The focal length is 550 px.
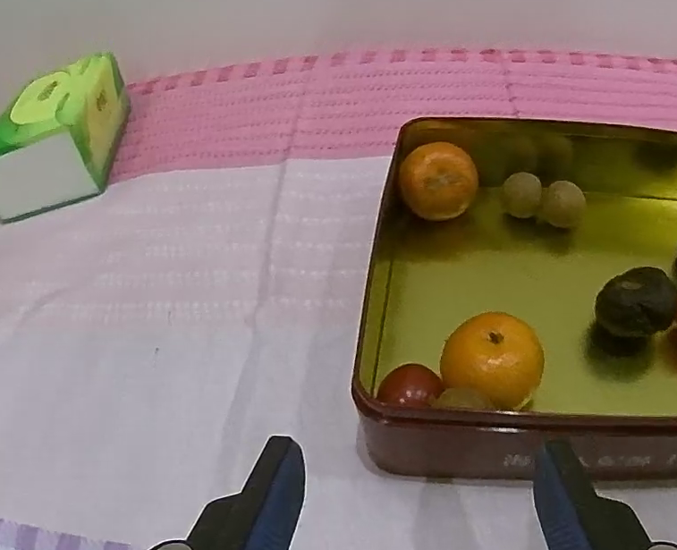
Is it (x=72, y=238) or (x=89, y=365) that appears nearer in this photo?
(x=89, y=365)

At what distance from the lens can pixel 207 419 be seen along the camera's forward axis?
23.6 centimetres

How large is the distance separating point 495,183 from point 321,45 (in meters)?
0.239

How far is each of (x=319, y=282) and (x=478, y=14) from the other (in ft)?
0.953

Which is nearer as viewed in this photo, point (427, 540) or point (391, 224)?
point (427, 540)

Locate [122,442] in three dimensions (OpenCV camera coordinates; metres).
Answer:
(-0.102, 0.075, 0.233)

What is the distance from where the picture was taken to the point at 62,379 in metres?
0.264

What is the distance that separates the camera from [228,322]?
272 millimetres

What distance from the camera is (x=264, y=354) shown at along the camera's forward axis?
0.256 m

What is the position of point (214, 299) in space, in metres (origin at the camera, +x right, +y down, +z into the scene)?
(-0.066, 0.012, 0.285)

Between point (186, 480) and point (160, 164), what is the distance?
251 millimetres

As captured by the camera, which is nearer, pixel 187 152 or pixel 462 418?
pixel 462 418

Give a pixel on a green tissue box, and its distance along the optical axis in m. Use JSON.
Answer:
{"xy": [52, 136], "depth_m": 0.337}

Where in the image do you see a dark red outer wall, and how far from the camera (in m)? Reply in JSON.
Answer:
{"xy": [602, 462], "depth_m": 0.173}

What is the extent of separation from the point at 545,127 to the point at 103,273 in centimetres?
26.8

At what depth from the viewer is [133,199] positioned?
1.183 ft

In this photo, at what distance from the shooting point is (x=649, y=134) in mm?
260

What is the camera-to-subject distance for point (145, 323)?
282 millimetres

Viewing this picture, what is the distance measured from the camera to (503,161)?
294 millimetres
